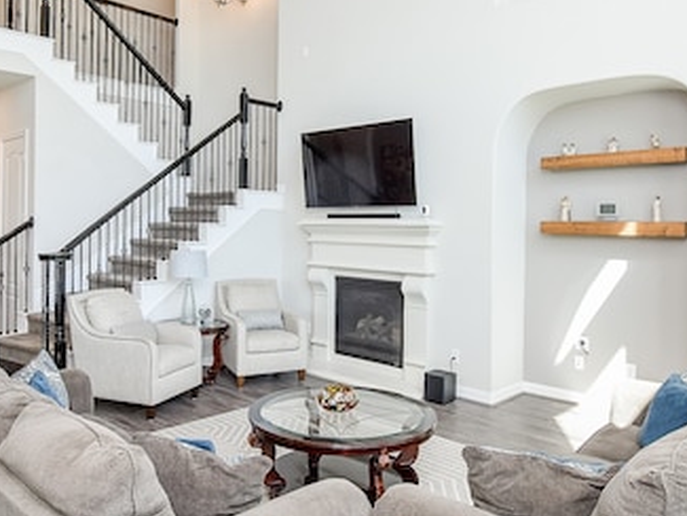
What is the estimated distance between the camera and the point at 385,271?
583cm

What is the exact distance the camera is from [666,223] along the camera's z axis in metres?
4.75

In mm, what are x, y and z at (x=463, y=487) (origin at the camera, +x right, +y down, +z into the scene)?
(650, 1249, 3591)

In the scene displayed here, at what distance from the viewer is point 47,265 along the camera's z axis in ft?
18.9

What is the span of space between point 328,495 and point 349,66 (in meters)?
5.01

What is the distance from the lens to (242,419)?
15.5ft

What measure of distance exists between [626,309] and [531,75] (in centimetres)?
197

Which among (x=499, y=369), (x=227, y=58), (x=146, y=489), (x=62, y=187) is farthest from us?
(x=227, y=58)

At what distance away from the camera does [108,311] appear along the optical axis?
5086 millimetres

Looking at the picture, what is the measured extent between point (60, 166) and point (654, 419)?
608 centimetres

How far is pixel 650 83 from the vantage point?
4679 mm

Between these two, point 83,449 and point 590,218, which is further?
point 590,218

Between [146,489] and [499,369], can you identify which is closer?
[146,489]

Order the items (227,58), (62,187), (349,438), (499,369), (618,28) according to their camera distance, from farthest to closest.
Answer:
(227,58) → (62,187) → (499,369) → (618,28) → (349,438)

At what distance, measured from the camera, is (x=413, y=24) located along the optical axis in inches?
224

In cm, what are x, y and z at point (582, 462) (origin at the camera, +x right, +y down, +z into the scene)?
(81, 69, 226)

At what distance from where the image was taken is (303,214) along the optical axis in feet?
21.8

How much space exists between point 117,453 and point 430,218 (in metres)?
4.26

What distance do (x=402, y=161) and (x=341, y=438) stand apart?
302 cm

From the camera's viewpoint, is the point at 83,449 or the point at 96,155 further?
the point at 96,155

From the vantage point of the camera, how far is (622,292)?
16.8 feet

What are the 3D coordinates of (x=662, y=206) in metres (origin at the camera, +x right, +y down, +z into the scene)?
(2.38, -0.40, 4.89)

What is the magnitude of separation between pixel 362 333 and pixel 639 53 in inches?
129
